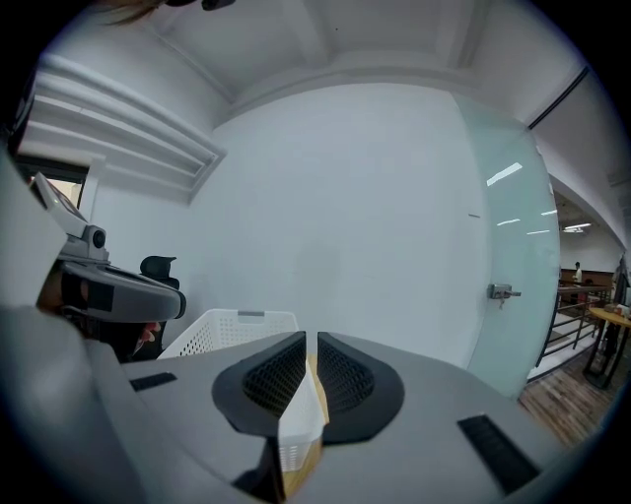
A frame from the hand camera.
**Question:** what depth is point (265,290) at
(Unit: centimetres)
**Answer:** The camera is 93.5 centimetres from point (265,290).

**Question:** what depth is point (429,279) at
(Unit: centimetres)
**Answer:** The camera is 67.6 centimetres from point (429,279).

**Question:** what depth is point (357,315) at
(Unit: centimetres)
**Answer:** The camera is 78.3 centimetres from point (357,315).

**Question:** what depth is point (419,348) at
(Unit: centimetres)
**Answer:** The camera is 68.4 centimetres from point (419,348).

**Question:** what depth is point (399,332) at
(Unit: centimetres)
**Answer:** The camera is 71.8 centimetres from point (399,332).

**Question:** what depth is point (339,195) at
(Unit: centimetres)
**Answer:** The camera is 79.6 centimetres from point (339,195).

